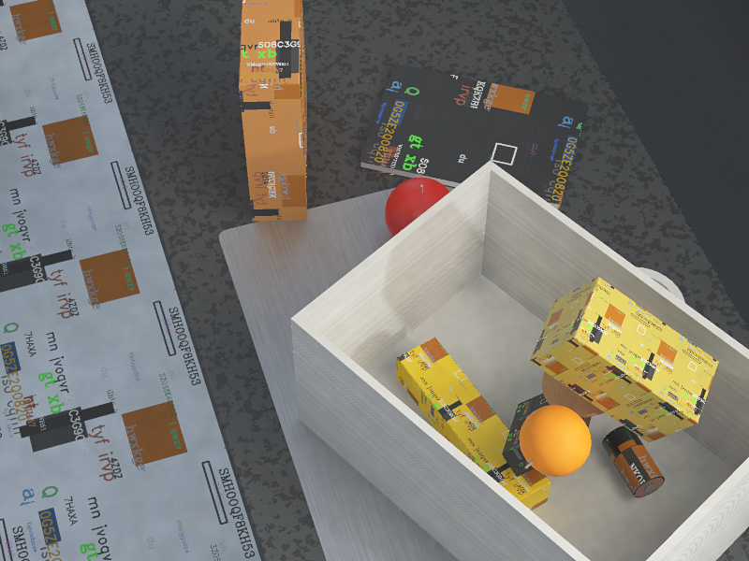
How far away does the box at (x=624, y=361) sit from the point where this was shot? The estimated depth of the box at (x=624, y=361) from the camera is 4 feet.
Need depth of the spot at pixel (x=708, y=481) from the camera. Looking through the camera, the spot at pixel (x=708, y=481) is about 5 feet away.
Which one is deeper in the image, the spot at pixel (x=660, y=90) or the battery at (x=633, y=462)? Checking the battery at (x=633, y=462) against the spot at pixel (x=660, y=90), the farther from the camera turns out to be the spot at pixel (x=660, y=90).
Distance, the box at (x=624, y=361) to the spot at pixel (x=395, y=316)? The Euclidean distance from the box at (x=624, y=361) to the spot at pixel (x=395, y=316) measures 1 foot.
distance camera the spot at pixel (x=254, y=143) The depth of the spot at pixel (x=254, y=143) is 5 feet.
So which is further, the spot at pixel (x=402, y=390) or the spot at pixel (x=580, y=40)? Of the spot at pixel (x=402, y=390) and the spot at pixel (x=580, y=40), the more distant from the viewpoint is the spot at pixel (x=580, y=40).
